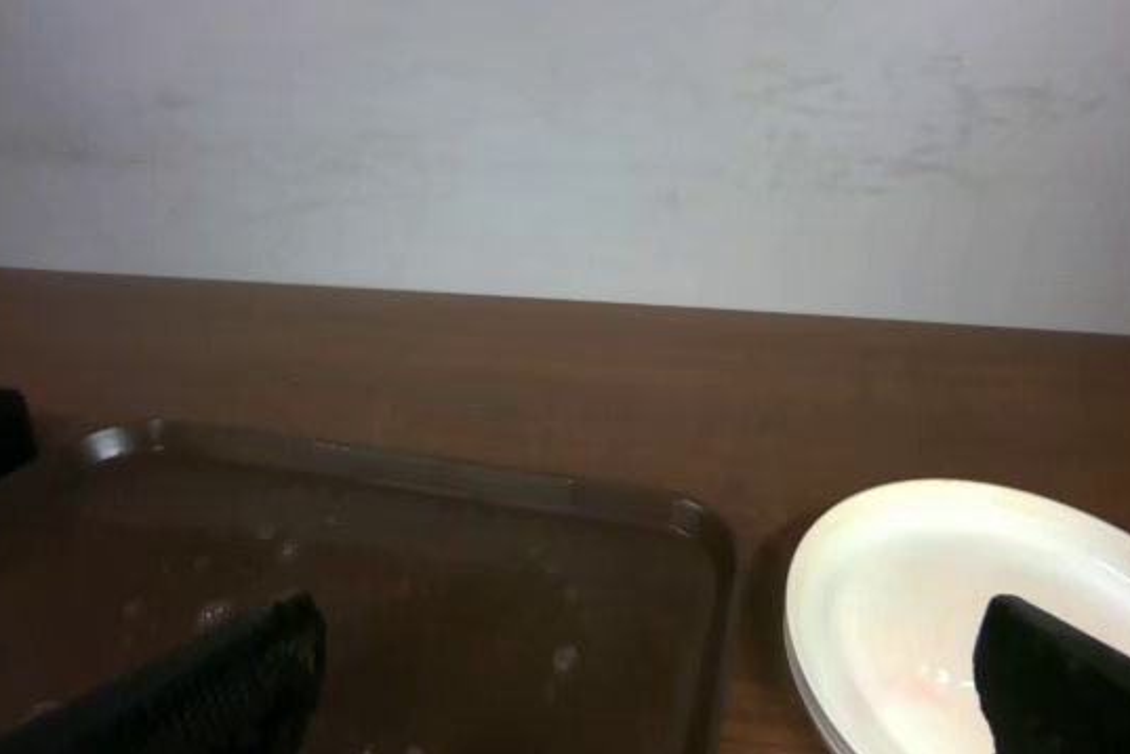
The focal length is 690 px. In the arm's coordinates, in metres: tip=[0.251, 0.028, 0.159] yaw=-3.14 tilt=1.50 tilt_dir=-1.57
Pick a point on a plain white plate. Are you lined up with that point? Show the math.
Plain white plate: at (926, 546)
Where the gripper would land if it went straight down: below the picture
Error right in the picture ≈ 0.138 m
Error up in the picture ≈ 0.194 m
Picture right, in the arm's axes = (cos(yaw), sin(yaw)) = (cos(-3.14), sin(-3.14)) = (-1.000, -0.002)
Picture up, in the arm's axes = (-sin(yaw), cos(yaw)) = (0.002, -1.000)
Move = error right · picture right + error up · picture up = 0.138 · (-1.000, -0.002) + 0.194 · (0.002, -1.000) = (-0.138, -0.194) m
Goal = tip + move = (0.251, 0.028) + (-0.138, -0.194) = (0.113, -0.166) m
Length of the move = √((-0.138)² + (-0.194)²) = 0.238 m
Lined up (within 0.02 m)? 0.238 ≥ 0.02, so no
